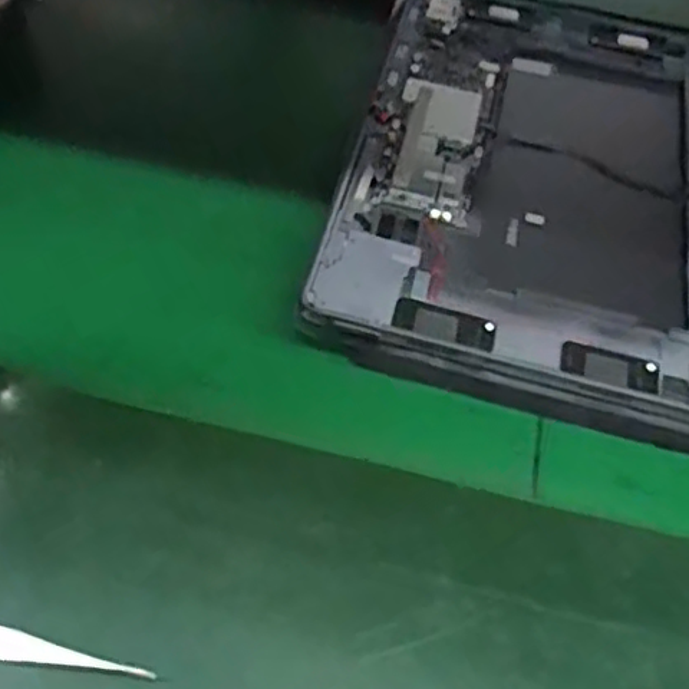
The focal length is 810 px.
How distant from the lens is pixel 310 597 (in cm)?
26.6

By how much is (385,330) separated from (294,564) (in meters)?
0.091

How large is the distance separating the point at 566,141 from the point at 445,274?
0.118 m

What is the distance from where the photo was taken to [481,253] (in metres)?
0.338

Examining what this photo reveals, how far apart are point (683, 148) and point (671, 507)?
0.182 m

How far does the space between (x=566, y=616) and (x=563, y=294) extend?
0.127 meters

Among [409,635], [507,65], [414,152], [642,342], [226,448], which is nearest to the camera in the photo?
[409,635]

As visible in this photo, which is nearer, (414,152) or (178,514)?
(178,514)

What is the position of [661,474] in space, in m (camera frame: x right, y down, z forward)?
(0.119, 0.049, 0.310)

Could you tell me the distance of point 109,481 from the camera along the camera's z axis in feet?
0.916

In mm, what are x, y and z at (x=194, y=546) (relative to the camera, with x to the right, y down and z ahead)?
(-51, 68, 271)

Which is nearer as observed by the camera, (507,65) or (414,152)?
(414,152)

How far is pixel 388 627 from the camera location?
0.262 metres

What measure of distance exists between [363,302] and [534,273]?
0.077 m

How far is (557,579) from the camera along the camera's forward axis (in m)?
0.273

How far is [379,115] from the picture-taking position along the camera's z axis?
378mm

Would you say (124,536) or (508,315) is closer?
(124,536)

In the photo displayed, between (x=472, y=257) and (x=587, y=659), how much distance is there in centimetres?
15.7

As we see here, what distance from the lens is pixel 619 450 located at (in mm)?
313

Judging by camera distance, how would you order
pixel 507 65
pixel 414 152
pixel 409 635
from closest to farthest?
pixel 409 635
pixel 414 152
pixel 507 65

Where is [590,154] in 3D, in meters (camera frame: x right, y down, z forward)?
(0.117, -0.090, 0.395)

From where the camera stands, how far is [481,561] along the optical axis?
276mm

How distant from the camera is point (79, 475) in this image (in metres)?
0.279
